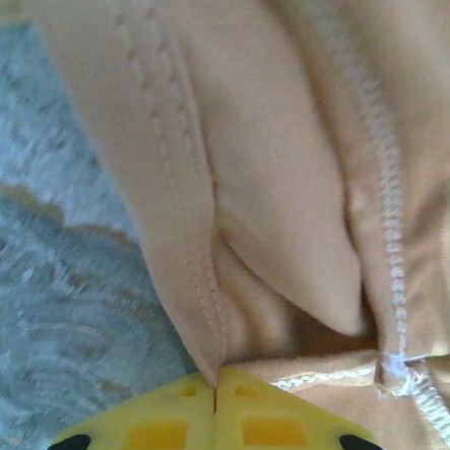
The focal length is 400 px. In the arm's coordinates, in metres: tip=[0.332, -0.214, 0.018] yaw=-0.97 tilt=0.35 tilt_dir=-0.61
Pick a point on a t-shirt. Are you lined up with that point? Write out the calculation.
T-shirt: pixel (284, 203)
Spot straight below the gripper: (212, 391)
Offset right in the picture ≈ 0.014 m
Offset up in the picture ≈ 0.045 m
Picture right, in the arm's axes = (cos(yaw), sin(yaw)) = (cos(-0.97), sin(-0.97)) = (0.565, -0.825)
Picture up, in the arm's axes = (-sin(yaw), cos(yaw)) = (0.825, 0.565)
Move = offset right × picture right + offset up × picture up = 0.014 × (0.565, -0.825) + 0.045 × (0.825, 0.565) = (0.045, 0.014) m
New position = tip + move = (0.332, -0.214) + (0.045, 0.014) = (0.377, -0.200) m
Distance to move = √(0.045² + 0.014²) = 0.047 m
Lined up (within 0.02 m)? 0.047 ≥ 0.02, so no
